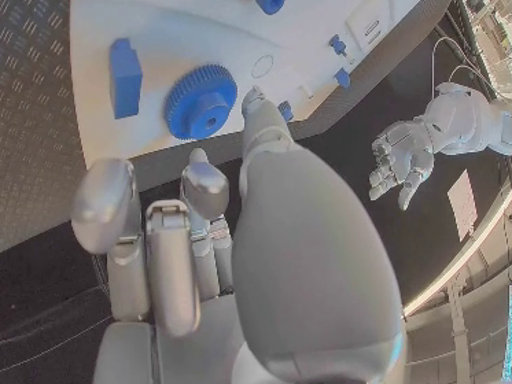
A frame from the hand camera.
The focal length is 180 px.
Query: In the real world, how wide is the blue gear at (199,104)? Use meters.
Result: It measures about 0.056 m.
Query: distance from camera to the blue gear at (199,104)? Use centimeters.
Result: It's about 12.0 cm away.
